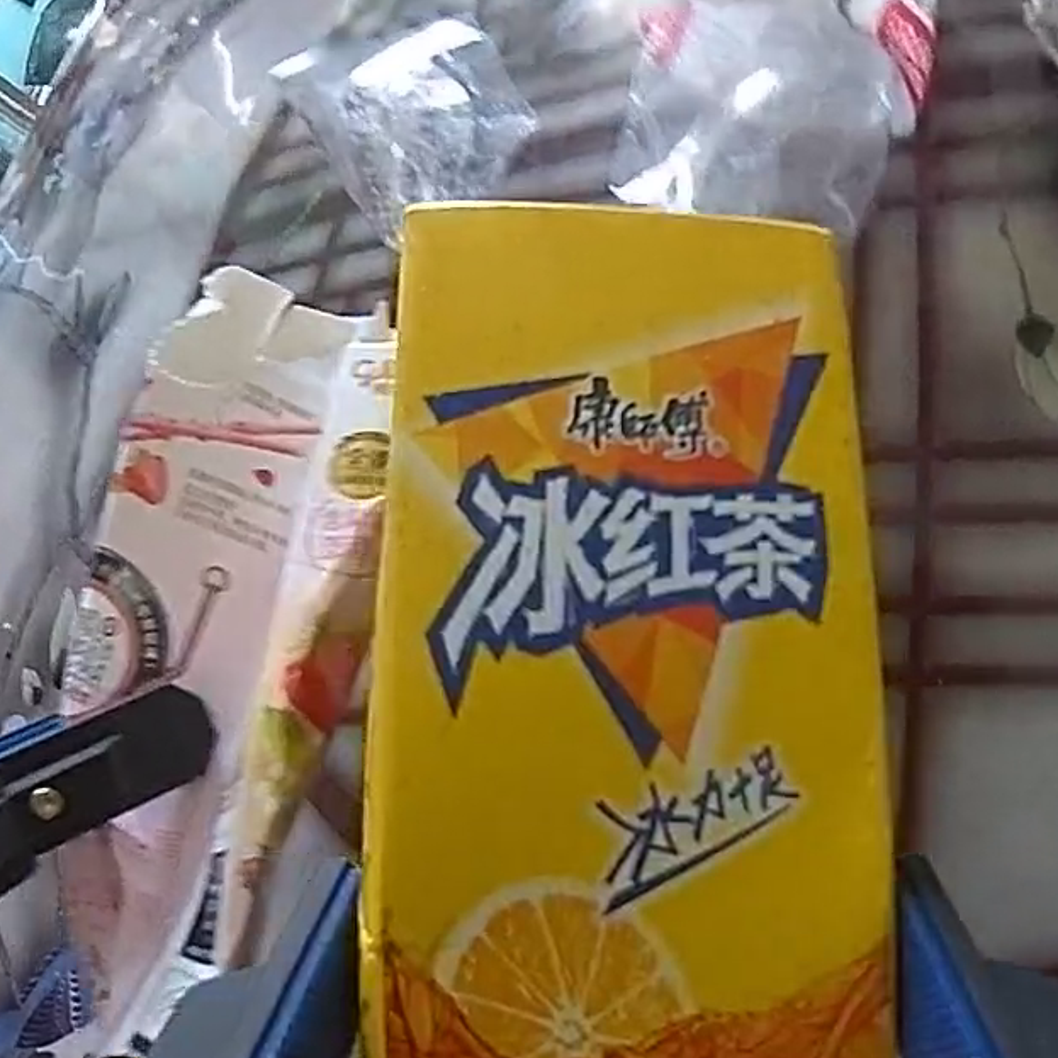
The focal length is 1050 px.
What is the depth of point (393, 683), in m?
0.101
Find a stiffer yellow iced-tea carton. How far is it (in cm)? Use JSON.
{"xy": [619, 773], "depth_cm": 10.2}
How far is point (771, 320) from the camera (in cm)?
11.4
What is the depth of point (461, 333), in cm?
11.0
